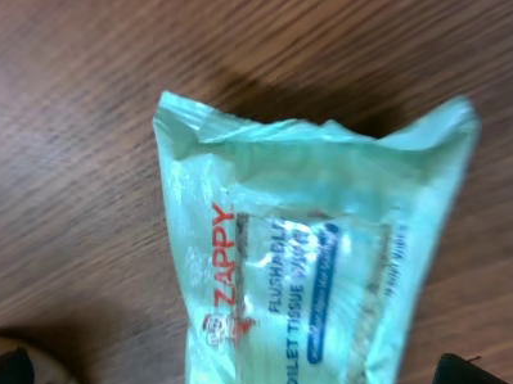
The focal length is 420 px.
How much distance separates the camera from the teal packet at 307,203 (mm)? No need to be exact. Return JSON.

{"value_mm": 105}

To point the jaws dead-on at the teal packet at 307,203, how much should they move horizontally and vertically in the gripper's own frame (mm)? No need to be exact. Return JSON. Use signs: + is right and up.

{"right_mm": 19, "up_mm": 31}

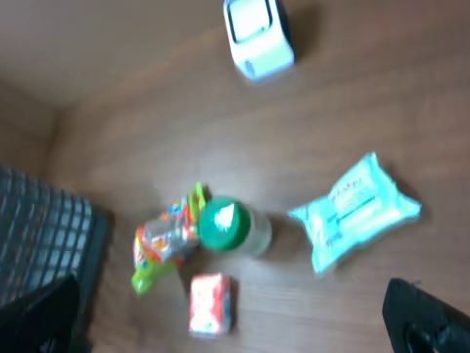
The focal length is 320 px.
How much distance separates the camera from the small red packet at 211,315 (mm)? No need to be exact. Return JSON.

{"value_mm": 415}

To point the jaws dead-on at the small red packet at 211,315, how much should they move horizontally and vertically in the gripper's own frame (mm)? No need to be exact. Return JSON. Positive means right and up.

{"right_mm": -28, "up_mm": -268}

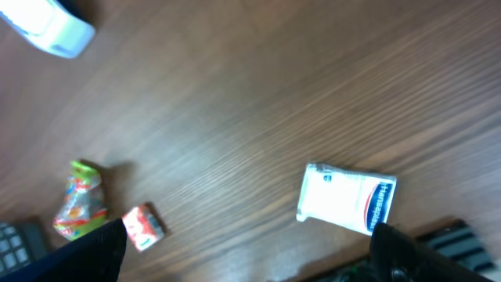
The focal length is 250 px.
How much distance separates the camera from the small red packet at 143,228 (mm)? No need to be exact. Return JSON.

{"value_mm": 454}

